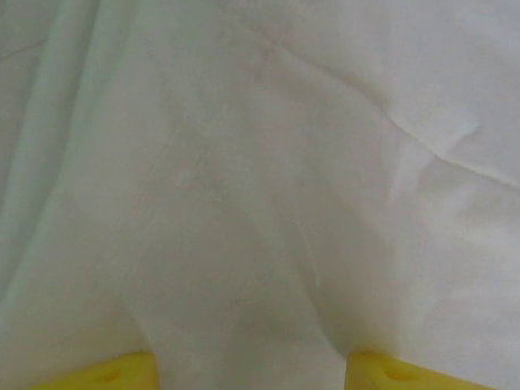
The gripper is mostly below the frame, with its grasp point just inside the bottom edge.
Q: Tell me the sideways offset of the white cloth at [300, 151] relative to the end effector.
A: 1.1 cm right.
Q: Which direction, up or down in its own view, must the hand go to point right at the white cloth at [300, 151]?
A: Up.
